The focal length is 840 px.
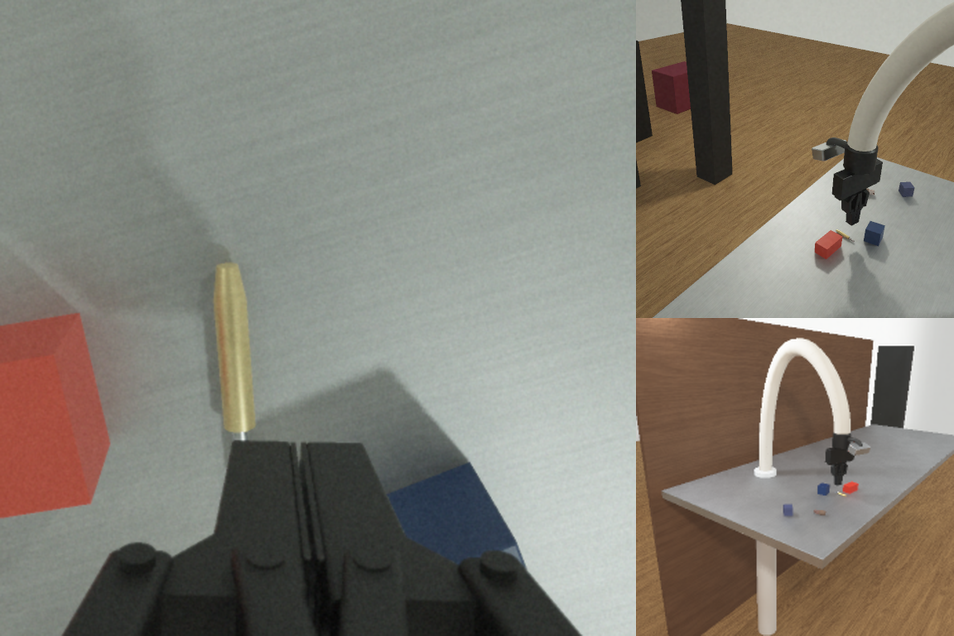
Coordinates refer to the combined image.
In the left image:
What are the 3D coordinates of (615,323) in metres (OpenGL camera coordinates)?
(0.061, -0.001, -0.179)

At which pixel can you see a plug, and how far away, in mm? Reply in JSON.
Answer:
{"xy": [234, 351], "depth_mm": 166}

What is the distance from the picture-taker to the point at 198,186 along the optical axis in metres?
0.16

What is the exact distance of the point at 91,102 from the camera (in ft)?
0.51

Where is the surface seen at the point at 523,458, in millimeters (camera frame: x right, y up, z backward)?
(44, -30, -186)

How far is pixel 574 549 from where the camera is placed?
7.63 inches

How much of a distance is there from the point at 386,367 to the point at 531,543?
0.05 m

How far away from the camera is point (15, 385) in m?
0.14

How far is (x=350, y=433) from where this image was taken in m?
0.18

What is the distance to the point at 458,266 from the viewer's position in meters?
0.17

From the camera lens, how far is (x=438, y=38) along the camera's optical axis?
0.16m

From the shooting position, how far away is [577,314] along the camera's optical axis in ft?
0.58
